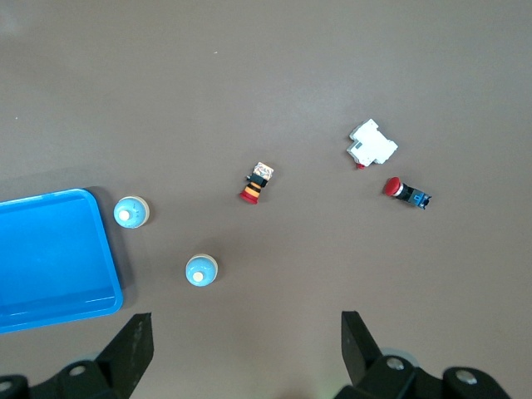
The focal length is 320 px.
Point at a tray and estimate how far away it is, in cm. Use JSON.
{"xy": [58, 272], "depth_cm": 66.3}
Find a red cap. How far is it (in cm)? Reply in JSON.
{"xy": [392, 186], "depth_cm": 60.0}
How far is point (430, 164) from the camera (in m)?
0.622
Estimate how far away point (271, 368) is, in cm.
69.9
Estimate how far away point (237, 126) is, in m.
0.615
